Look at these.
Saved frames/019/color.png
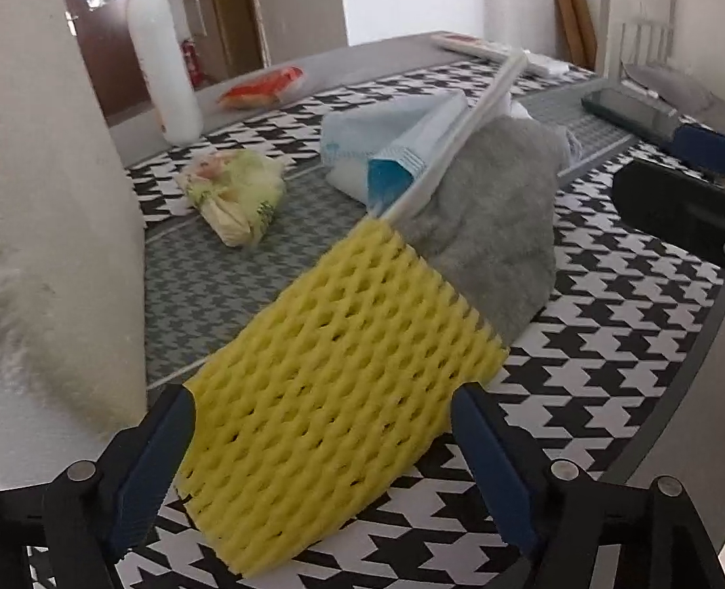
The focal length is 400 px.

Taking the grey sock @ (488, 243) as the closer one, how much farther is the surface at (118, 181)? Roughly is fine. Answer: Roughly 3 centimetres
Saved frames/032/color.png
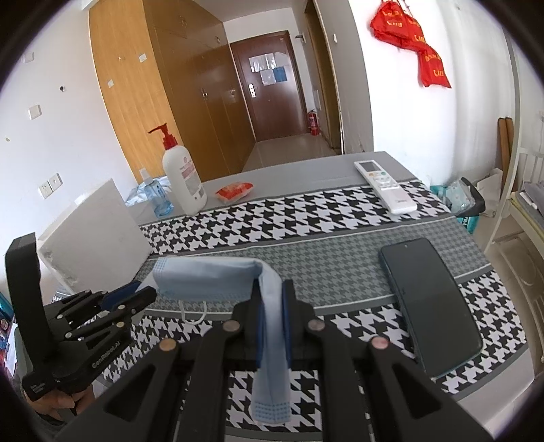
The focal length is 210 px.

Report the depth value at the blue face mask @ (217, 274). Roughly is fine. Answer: Roughly 12 centimetres
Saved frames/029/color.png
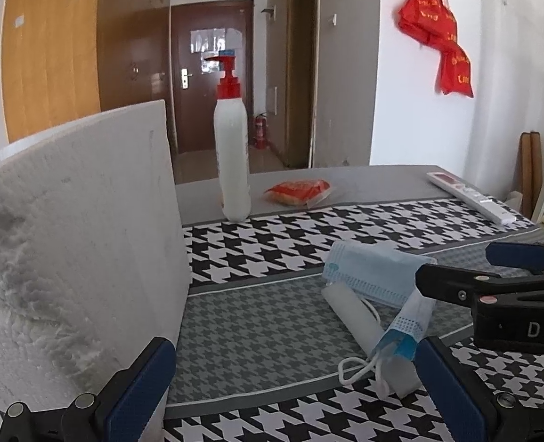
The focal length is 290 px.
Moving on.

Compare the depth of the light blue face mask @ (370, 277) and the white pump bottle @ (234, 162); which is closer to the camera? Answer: The light blue face mask
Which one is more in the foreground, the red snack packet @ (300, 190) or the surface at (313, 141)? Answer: The red snack packet @ (300, 190)
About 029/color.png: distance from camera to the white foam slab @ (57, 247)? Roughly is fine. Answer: Roughly 8 centimetres
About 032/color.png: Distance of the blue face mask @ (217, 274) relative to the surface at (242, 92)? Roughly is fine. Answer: Roughly 386 centimetres
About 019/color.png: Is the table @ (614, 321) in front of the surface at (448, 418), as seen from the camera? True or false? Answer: False
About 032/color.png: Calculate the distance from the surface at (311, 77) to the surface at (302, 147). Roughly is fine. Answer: Roughly 126 centimetres
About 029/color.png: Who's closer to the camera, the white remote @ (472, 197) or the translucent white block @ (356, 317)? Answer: The translucent white block
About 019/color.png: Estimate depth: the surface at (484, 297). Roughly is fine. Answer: Roughly 15 centimetres
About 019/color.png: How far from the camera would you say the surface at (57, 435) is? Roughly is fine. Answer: Roughly 9 centimetres
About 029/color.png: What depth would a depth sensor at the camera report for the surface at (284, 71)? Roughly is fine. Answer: Roughly 263 centimetres
